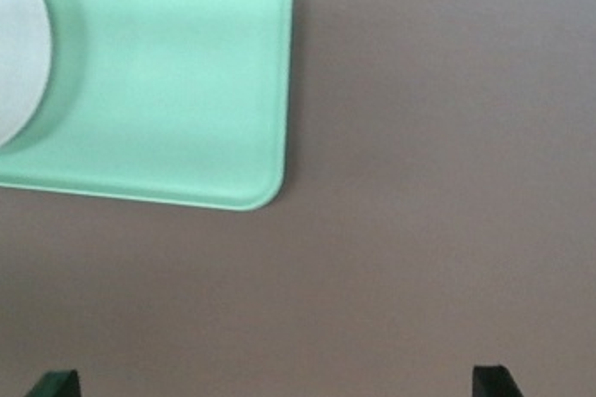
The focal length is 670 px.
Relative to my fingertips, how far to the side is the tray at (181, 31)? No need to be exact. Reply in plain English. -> Looks like 4 inches to the left.
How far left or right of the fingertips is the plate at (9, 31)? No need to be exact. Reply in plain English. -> Probably 9 inches to the left.
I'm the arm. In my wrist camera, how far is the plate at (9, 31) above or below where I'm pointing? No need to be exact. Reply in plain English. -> Target offset 4 inches up.
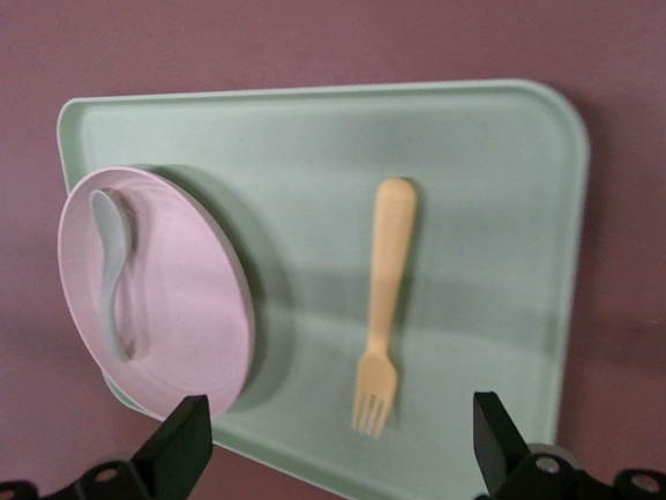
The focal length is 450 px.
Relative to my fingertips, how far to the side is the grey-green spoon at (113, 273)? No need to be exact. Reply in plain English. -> Looks like 7 inches to the left.
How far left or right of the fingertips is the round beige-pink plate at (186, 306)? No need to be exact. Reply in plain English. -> Probably 5 inches to the left.
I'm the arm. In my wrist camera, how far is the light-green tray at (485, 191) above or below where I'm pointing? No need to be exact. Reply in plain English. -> Target offset 3 inches up.
